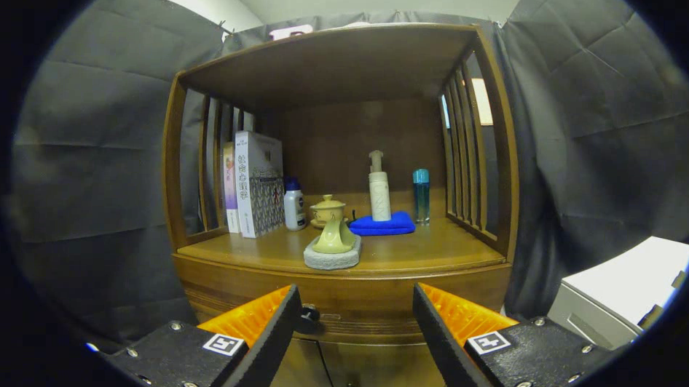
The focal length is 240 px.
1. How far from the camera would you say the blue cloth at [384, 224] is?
46.2 centimetres
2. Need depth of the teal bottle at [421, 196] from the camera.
50.8 centimetres
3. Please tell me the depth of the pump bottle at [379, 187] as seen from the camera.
53.0 centimetres
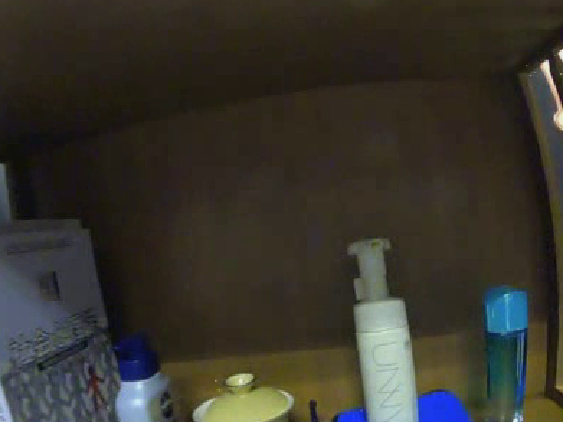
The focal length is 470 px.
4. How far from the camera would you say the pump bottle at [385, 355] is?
33.7 centimetres
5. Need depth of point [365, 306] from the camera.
35.1 centimetres
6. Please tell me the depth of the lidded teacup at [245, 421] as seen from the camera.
30.7 centimetres
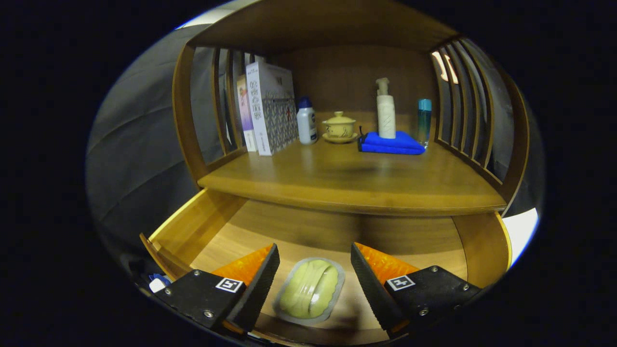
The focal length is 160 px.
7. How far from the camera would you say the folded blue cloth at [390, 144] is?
28.4 centimetres
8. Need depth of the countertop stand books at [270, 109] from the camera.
29.7 centimetres
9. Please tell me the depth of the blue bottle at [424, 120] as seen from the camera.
28.1 centimetres
